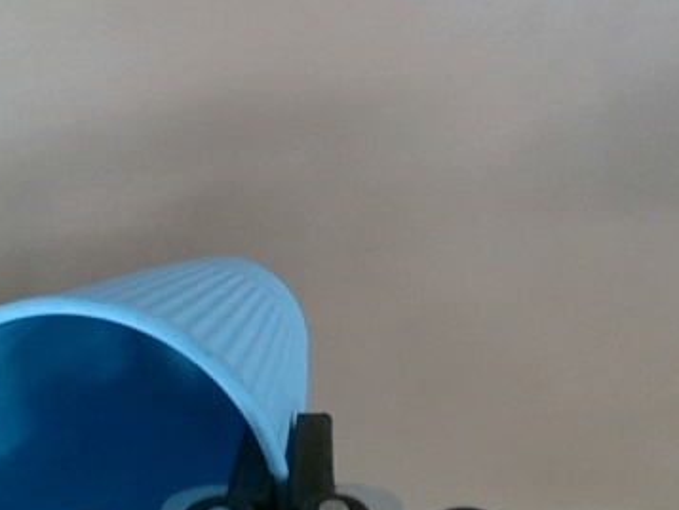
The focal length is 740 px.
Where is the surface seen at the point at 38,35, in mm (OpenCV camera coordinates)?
(-187, -136, 444)

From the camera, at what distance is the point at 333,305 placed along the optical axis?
0.489 meters

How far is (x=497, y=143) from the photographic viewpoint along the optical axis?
44.4 centimetres

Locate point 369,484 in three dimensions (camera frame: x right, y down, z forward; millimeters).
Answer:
(21, 159, 531)

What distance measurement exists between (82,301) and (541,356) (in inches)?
15.73

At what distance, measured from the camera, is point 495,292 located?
476 millimetres

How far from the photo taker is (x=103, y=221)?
483mm

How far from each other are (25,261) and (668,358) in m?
0.429

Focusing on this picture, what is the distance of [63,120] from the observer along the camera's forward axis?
0.462 meters

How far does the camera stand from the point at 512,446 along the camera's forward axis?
1.681ft

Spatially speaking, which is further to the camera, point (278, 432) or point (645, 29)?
point (645, 29)

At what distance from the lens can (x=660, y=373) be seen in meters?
0.485

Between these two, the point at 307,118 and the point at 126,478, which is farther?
the point at 307,118

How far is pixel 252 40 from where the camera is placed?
43.5 centimetres

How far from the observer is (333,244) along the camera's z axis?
0.475 m

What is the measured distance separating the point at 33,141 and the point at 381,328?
25.6 centimetres

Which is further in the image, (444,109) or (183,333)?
(444,109)

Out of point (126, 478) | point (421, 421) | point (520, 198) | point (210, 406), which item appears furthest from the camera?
point (421, 421)

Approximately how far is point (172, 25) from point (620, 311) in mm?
333

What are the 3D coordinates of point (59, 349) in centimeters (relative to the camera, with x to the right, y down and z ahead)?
(-7.1, 2.4, 19.0)

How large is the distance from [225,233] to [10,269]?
0.503 ft

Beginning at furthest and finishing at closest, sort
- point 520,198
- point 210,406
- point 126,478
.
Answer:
1. point 520,198
2. point 210,406
3. point 126,478

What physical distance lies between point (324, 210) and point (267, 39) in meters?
0.112
